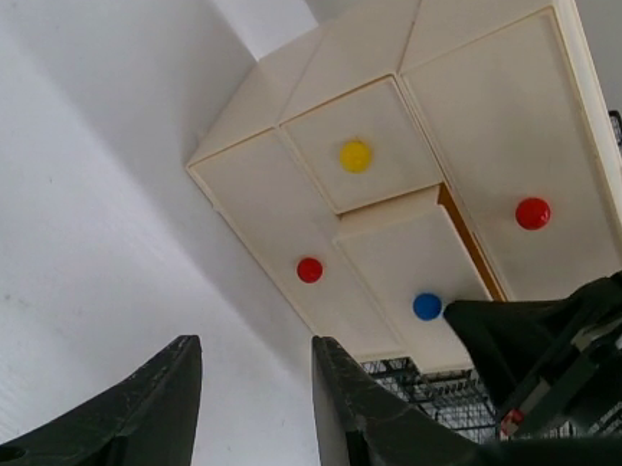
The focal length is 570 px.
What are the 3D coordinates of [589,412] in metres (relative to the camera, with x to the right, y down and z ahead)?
(0.139, 0.090, 0.282)

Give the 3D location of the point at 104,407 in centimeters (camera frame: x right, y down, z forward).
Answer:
(-3.5, 2.9, 9.0)

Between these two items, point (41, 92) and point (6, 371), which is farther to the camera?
point (41, 92)

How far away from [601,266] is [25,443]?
0.360 meters

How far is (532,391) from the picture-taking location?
0.973 feet

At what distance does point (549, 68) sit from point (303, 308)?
0.254m

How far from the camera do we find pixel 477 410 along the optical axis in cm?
58.5

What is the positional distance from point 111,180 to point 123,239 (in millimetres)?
36

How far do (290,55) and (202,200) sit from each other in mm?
142

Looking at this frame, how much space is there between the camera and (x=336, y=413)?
0.091 metres

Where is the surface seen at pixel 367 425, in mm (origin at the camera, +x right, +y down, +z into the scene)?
(9, 29, 84)

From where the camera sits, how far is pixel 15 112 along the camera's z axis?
0.291m

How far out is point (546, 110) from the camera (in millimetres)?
305

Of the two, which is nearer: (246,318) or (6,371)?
(6,371)

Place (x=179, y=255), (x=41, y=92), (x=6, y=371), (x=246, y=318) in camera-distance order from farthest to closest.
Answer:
(x=246, y=318) → (x=179, y=255) → (x=41, y=92) → (x=6, y=371)

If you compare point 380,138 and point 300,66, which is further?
point 300,66

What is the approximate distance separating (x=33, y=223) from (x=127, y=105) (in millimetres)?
113

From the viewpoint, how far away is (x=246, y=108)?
411 mm

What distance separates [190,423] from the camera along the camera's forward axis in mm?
128

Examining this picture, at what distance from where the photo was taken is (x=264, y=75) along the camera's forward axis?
45.6cm

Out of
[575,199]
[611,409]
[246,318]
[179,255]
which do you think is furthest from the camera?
[246,318]

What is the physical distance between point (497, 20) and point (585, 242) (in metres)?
0.146

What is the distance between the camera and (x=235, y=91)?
0.471 metres
